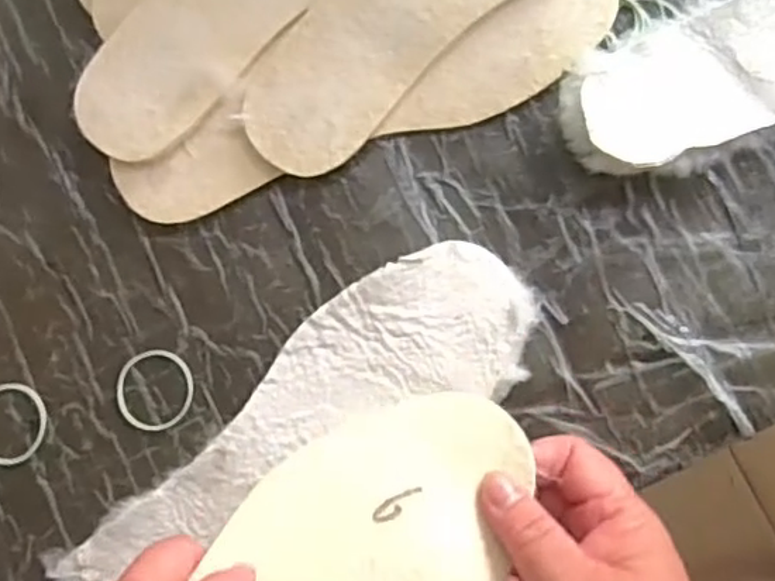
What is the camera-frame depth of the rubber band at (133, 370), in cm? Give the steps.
Edge pixels: (155, 348), (155, 433)
Actual size across the line of sight: about 4.6 cm
Size in the image = 433 - 348 = 85 px
Focal length: about 790 px
Distance from the camera = focal length * actual size / size in the image = 790 * 4.6 / 85 = 42.8 cm
